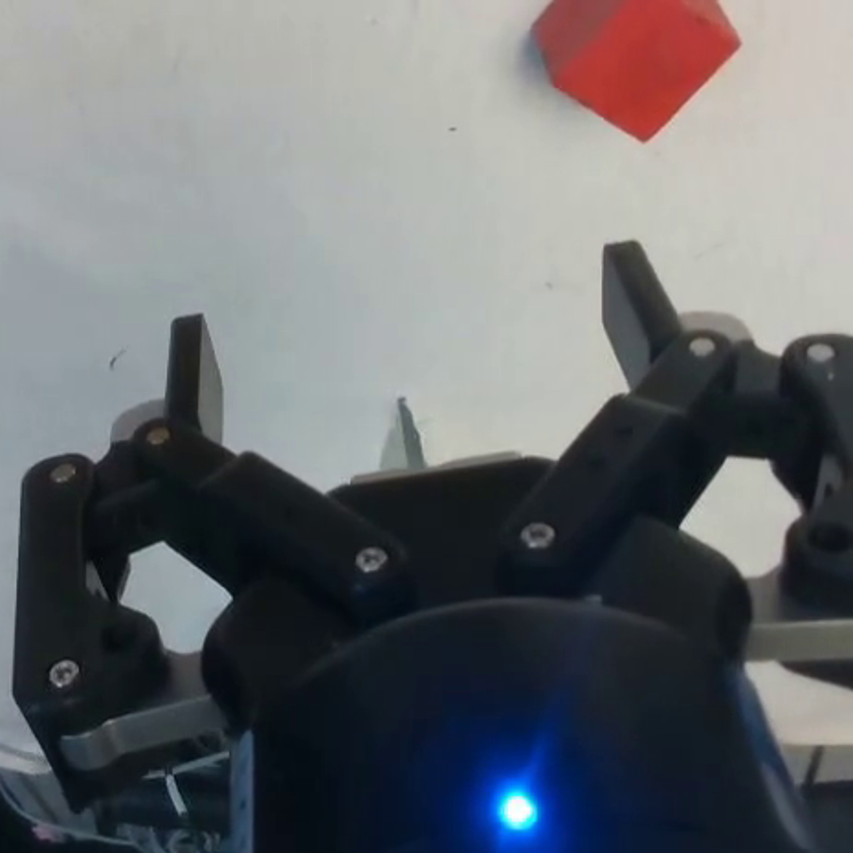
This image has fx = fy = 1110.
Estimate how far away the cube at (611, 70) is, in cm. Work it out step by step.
True span ≈ 6.0 cm
Opposite edges: (547, 70), (716, 70)
Span in pixels = 716 − 547 = 169 px
Distance from the camera = focal length × true span ÷ span in pixels = 1110 × 6.0 ÷ 169 = 39.4 cm
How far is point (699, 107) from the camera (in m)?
0.480
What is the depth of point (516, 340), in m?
0.576
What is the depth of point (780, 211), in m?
0.519
